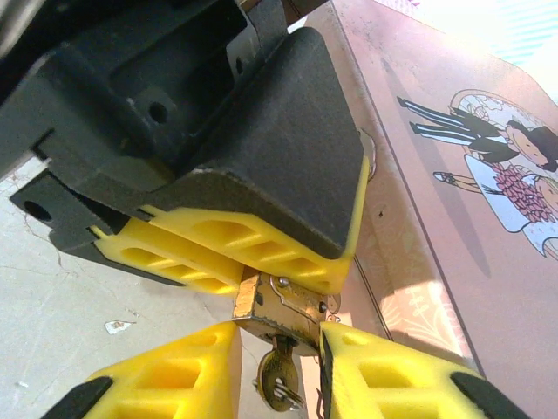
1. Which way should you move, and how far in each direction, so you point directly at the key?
Left 0 mm; down 6 mm
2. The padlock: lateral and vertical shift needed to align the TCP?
Right 1 mm; up 11 mm
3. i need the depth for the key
89 mm
